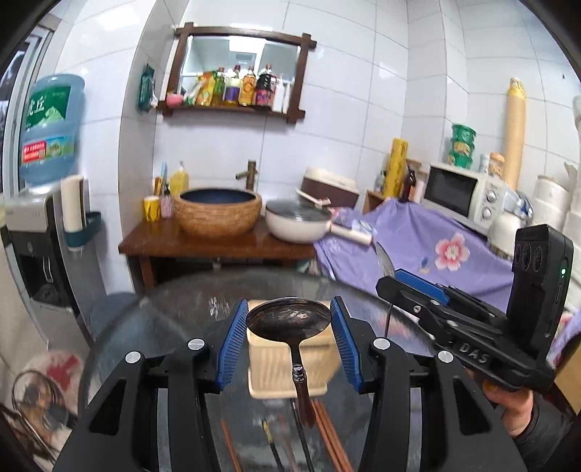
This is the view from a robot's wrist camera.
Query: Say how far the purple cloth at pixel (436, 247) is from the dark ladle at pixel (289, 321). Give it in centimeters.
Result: Close to 91.5 centimetres.
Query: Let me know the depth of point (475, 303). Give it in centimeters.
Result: It's about 14.3 centimetres away.
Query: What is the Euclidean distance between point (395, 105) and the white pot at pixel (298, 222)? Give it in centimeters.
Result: Roughly 110.9 centimetres.
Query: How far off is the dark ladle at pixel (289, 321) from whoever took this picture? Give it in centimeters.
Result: 11.9 centimetres.
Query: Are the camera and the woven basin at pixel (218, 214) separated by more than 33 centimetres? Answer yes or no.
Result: Yes.
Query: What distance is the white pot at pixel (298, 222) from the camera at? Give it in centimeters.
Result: 82.1 centimetres, roughly.
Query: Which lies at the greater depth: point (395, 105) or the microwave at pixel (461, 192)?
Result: Point (395, 105) is the more distant one.
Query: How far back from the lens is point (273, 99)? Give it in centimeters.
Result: It's 91.4 centimetres away.
